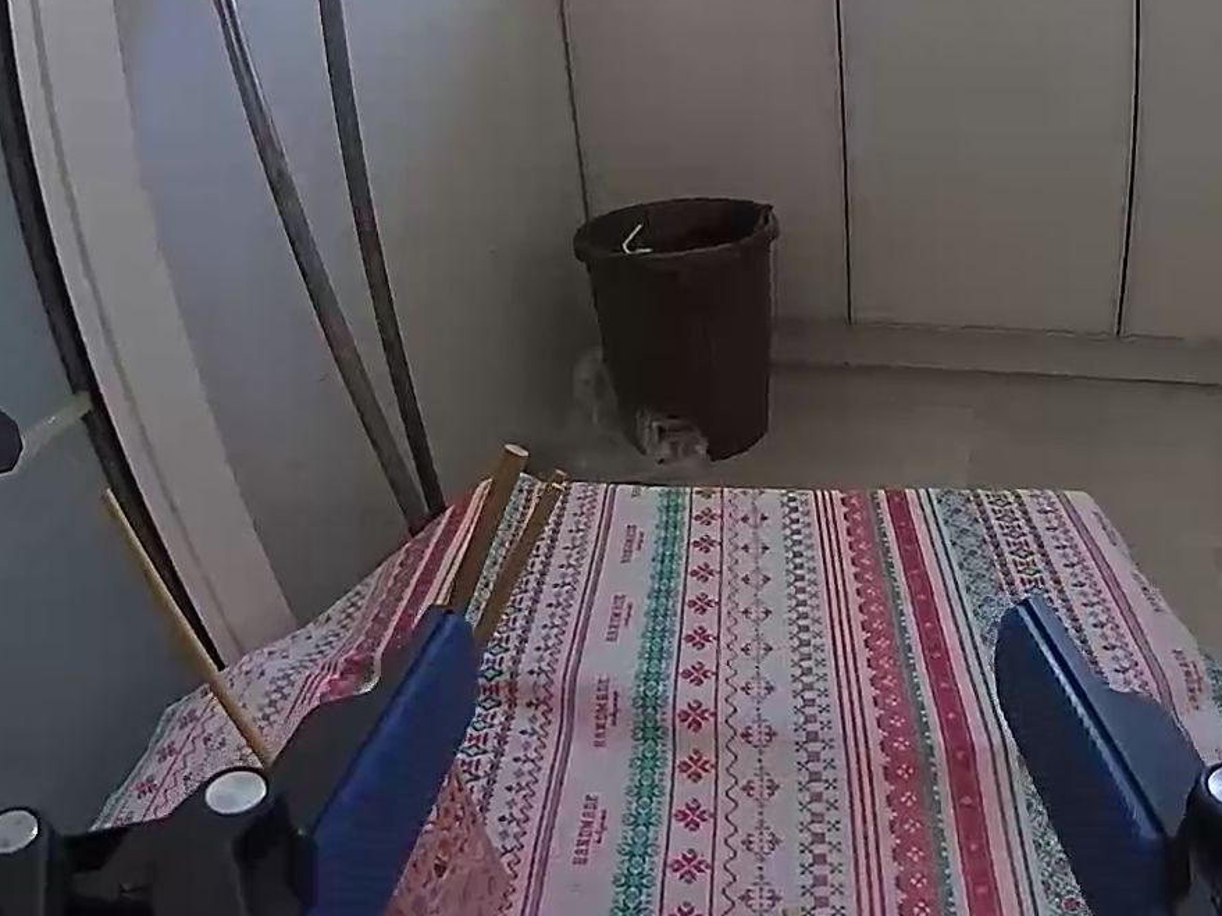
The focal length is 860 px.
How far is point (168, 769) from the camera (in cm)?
37.6
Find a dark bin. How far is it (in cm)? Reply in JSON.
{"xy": [680, 275], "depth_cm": 99.6}
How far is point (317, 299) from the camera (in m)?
0.605
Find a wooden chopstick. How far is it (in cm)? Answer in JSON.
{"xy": [200, 658], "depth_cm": 26.3}
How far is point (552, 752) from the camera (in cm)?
40.5
